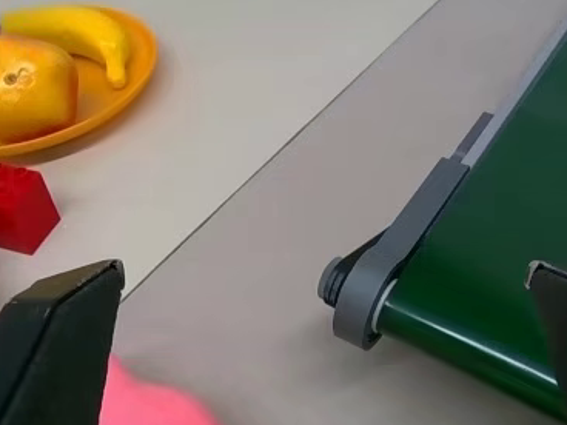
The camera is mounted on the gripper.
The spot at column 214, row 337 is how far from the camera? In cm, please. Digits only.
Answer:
28.4
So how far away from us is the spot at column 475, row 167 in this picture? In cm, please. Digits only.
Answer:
25.8
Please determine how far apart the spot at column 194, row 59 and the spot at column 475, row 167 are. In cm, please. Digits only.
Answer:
27.8
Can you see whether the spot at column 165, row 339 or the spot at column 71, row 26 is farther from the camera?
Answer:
spot at column 71, row 26
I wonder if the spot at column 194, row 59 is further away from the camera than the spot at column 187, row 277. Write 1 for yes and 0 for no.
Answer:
1
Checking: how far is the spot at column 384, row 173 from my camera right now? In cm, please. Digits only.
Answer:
36.6
